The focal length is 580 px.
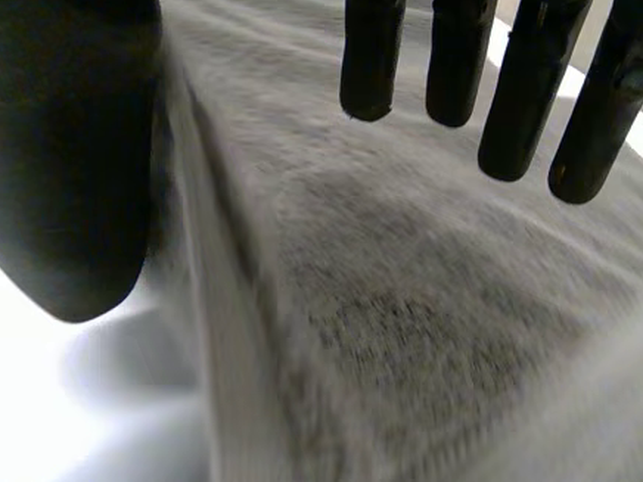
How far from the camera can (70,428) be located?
0.241 meters

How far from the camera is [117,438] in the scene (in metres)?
0.242

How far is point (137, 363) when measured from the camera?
10.44 inches

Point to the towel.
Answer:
(460, 400)

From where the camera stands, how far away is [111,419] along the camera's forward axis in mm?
247

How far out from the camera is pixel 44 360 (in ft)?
0.844

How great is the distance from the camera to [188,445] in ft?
0.806

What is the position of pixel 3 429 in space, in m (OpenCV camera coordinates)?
(-0.125, 0.075, 0.236)

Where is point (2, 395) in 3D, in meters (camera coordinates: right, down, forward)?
(-0.130, 0.063, 0.244)

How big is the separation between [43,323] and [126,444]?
6.9 centimetres

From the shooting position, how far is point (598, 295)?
1.052 feet

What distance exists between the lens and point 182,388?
0.262m
